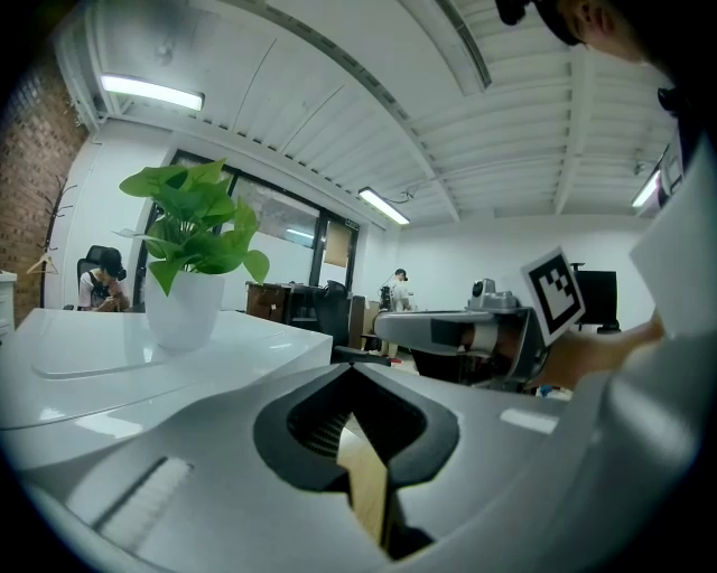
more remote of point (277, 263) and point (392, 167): Point (277, 263).
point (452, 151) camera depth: 1.53 m.
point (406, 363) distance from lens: 2.70 m.
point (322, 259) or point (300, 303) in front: Point (300, 303).
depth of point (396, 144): 1.63 m.
